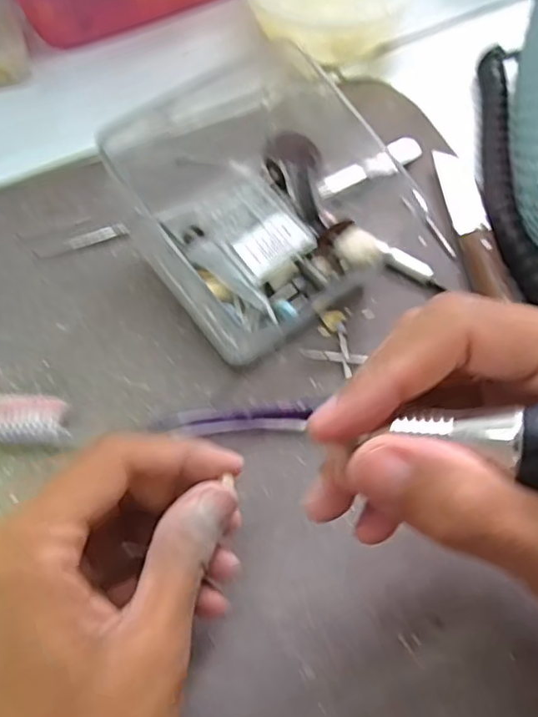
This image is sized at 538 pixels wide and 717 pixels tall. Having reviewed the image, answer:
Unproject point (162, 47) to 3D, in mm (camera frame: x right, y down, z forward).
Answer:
(-63, -184, 393)

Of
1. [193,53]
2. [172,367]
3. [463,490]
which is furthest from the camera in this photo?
[193,53]

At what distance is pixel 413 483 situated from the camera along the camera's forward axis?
0.459 feet

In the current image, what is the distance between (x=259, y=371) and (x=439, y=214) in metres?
0.126

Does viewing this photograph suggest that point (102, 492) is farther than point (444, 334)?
Yes

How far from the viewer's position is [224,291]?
11.10 inches

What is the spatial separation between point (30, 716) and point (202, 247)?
0.193 m

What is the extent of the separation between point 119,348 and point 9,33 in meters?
0.209

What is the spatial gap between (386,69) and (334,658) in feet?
1.122

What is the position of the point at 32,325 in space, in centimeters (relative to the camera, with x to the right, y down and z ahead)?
(-10.8, -1.4, 29.1)

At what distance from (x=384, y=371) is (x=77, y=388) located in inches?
6.52

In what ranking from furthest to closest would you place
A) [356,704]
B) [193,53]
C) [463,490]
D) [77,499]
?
[193,53] → [356,704] → [77,499] → [463,490]

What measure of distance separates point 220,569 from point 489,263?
0.189 metres

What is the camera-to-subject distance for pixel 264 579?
0.761 feet

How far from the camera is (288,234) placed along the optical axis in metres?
0.277

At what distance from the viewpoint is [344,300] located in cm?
29.6

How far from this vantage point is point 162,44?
1.294 ft

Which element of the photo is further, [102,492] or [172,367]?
[172,367]

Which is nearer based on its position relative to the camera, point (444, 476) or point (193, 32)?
point (444, 476)

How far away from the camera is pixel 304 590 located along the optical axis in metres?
0.231

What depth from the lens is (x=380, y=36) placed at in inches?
14.33

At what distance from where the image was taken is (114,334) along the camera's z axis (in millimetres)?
290

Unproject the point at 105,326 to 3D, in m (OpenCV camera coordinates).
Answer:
(-0.075, -0.014, 0.292)
